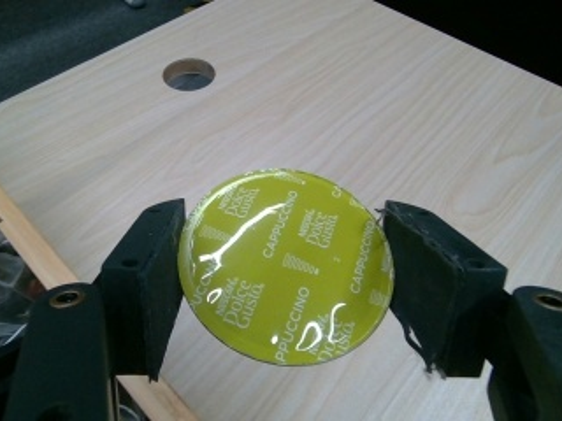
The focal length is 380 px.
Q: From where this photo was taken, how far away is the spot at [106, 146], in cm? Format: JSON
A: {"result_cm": 30.1}
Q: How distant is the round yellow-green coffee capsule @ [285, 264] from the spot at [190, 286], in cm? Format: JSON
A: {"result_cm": 2.0}
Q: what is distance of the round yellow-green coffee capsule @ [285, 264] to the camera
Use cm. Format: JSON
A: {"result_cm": 8.1}
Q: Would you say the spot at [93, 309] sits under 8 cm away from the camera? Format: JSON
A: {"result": true}
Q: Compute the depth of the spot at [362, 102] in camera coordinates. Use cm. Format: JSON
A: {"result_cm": 35.5}
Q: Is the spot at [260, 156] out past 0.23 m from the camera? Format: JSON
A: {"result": true}
